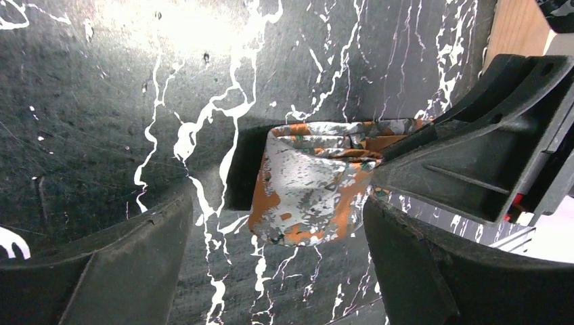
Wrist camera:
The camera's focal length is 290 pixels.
Point (x=313, y=63) lies at roughly 0.187 meters from the camera.
Looking through the camera, the coil @ (x=311, y=183) is about 0.156 meters away.
Checking point (x=514, y=251) against point (x=334, y=310), the farther from the camera turns out to be point (x=514, y=251).
A string stretched from the coil @ (x=311, y=183) to point (x=313, y=63) would measure 0.081 meters.
Point (x=367, y=25) lies at roughly 0.204 meters from the camera.
As for point (x=333, y=165) and point (x=25, y=117), the farther away is point (x=333, y=165).
From the lens, point (x=372, y=163) is about 0.182 meters away.
